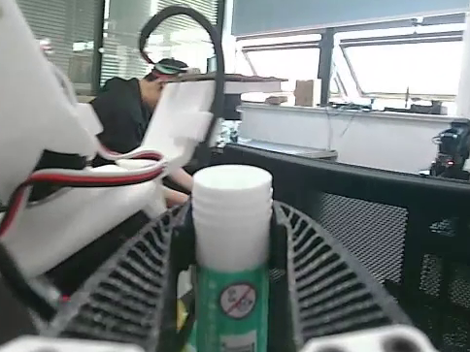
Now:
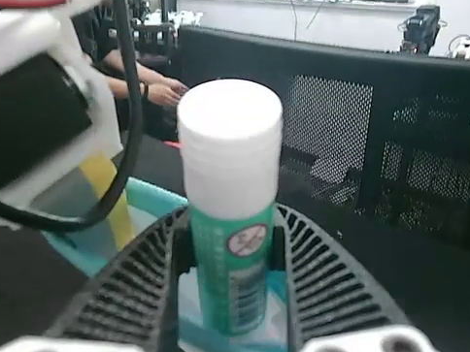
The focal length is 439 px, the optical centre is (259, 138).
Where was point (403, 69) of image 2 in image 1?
[434, 193]
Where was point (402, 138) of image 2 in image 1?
[438, 258]
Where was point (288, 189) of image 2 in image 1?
hidden
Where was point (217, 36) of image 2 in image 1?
[257, 153]
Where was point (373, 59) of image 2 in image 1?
[405, 180]
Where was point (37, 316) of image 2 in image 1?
out of view
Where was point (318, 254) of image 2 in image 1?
on the gripper
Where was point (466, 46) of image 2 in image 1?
out of view
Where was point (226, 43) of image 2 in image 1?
[266, 159]
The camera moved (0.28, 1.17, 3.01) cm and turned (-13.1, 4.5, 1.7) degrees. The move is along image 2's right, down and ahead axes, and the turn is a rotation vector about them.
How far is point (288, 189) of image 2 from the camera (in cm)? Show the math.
In image 1: hidden, so can't triangulate
Estimated depth: about 54.2 cm
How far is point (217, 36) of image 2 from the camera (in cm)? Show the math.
In image 1: (257, 153)
Lens distortion: small
Corrected for the turn = (257, 153) rotated by (13.1, -4.5, -1.7) degrees = (221, 52)
Disparity in y = 52 - 36 = 16 px
Pixels from centre = 52 - 138 = -86 px
Depth = (focal length * move down - pixels from centre * move ahead) / disparity = (439 * 1.17 - (-86) * 3.01) / 16 = (513.63 - (-258.86)) / 16 = 772.49 / 16 = 48.3 cm
